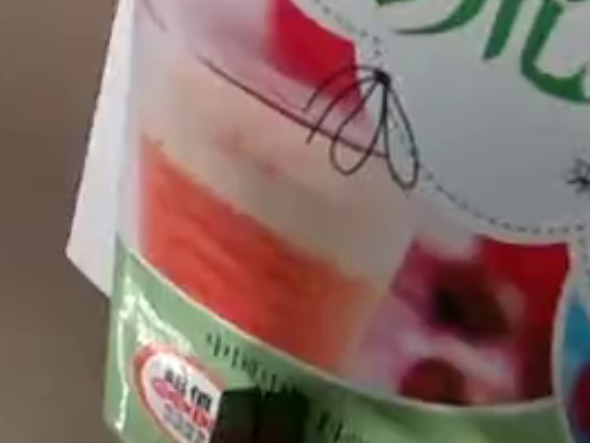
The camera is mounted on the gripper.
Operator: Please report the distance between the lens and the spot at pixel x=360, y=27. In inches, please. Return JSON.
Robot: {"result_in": 4.6}
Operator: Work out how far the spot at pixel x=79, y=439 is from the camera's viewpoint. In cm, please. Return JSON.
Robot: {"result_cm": 33.4}
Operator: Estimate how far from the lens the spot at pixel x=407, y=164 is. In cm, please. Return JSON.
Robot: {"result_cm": 12.1}
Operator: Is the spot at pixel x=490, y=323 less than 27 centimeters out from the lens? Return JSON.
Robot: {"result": true}
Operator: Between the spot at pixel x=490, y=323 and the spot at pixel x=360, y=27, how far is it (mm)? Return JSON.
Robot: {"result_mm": 45}
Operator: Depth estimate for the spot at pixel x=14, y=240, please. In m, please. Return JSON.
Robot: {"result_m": 0.300}
